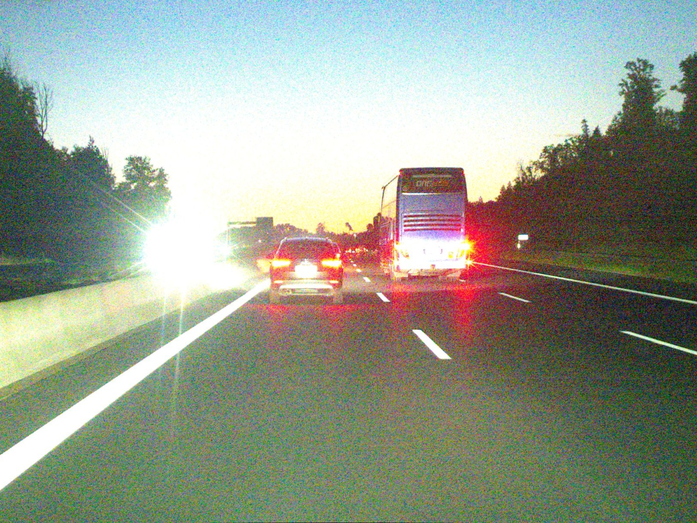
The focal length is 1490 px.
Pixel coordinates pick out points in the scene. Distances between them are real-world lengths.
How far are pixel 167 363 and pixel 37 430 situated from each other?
20.9 ft

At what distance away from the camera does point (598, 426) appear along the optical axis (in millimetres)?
12249

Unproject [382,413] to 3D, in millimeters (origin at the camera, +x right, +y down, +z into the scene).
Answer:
(294, 1315, 13041)

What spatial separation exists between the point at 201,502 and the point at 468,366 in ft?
31.1

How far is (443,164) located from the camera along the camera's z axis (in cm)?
5099

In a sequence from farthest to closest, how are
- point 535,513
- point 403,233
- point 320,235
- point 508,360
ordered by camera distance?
point 403,233 → point 320,235 → point 508,360 → point 535,513

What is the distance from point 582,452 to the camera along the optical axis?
10.6 m

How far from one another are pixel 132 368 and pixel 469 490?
28.3 ft

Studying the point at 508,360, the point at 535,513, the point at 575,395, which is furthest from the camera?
the point at 508,360

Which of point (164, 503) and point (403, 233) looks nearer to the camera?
point (164, 503)

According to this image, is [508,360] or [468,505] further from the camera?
[508,360]

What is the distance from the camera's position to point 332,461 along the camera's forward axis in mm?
10171

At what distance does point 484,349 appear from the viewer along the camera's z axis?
20.3m

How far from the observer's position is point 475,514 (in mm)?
8218

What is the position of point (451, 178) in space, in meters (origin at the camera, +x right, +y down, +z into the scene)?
(3.54, -2.82, 51.02)

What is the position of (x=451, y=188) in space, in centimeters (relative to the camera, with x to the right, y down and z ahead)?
(350, -248, 5093)

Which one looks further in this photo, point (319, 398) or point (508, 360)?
point (508, 360)

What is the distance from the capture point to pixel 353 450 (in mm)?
10812

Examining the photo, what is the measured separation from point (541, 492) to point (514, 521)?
95cm

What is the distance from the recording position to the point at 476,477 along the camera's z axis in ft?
31.4

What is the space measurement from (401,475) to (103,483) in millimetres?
1912

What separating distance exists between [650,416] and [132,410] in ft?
14.8

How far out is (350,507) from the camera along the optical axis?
8397mm
